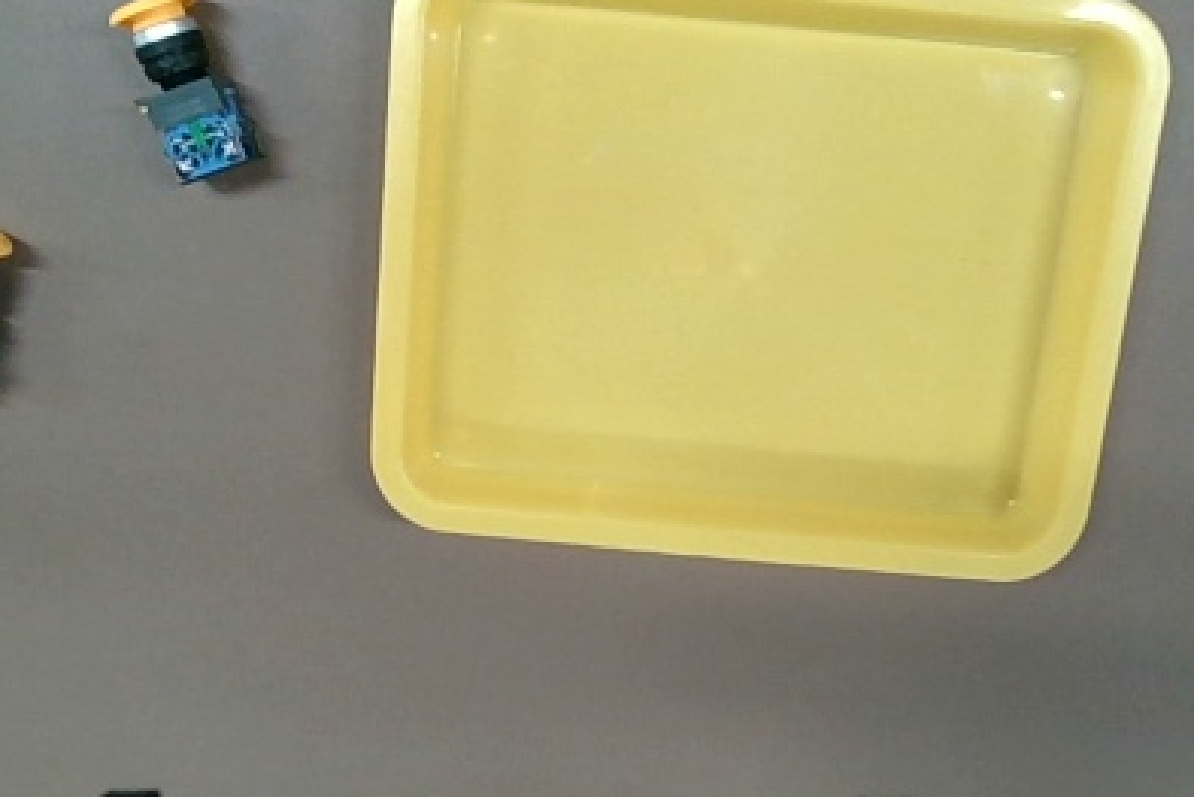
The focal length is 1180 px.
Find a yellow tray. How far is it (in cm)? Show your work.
Location: (759, 259)
Edge pixels: (383, 225), (1129, 294)
Apparent size = √((1129 − 383)² + (294 − 225)²) = 749 px
Physical size ≈ 33.2 cm
Distance from the camera = focal length × physical size / apparent size = 1180 × 33.2 / 749 = 52.3 cm
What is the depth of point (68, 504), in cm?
57.9
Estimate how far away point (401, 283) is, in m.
0.522
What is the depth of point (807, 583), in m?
0.580
